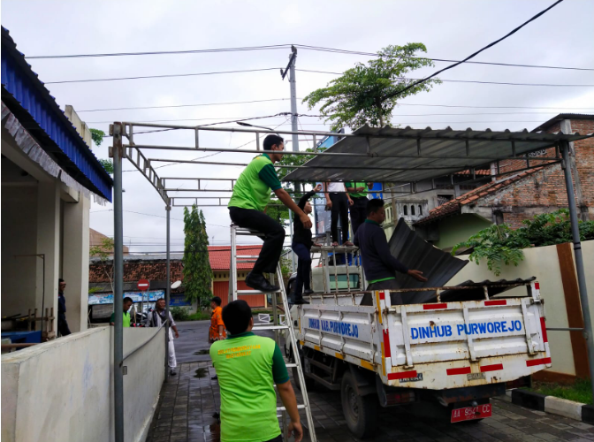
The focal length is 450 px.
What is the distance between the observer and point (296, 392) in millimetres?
8258

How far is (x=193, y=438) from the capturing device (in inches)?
227

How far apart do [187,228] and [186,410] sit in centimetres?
2746

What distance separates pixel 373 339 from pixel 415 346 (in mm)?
412

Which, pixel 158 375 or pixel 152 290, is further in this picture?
pixel 152 290

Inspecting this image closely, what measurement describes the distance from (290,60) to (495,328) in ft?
50.6

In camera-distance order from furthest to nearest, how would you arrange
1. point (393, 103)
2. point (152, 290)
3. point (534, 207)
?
point (152, 290) > point (393, 103) > point (534, 207)

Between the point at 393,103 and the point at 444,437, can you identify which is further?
the point at 393,103

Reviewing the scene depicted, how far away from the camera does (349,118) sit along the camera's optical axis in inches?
713

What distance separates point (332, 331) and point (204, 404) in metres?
2.99

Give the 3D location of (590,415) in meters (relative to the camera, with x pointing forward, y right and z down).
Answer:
(5.36, 3.49, 2.31)

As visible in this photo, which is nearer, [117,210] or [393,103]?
[117,210]

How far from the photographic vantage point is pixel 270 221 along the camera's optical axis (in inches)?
185

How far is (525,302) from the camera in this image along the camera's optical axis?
4.83m

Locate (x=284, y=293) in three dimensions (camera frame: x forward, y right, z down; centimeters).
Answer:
(493, -14, 79)

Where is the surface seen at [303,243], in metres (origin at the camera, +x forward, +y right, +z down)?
(6.61, 0.10, 0.33)

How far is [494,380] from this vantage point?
4.51 meters

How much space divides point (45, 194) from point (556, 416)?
299 inches

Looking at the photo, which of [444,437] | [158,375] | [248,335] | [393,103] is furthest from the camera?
[393,103]

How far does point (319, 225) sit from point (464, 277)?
54.3 feet

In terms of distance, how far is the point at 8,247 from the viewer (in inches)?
263

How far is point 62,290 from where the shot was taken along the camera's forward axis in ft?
24.2

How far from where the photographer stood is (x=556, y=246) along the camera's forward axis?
7.12 meters
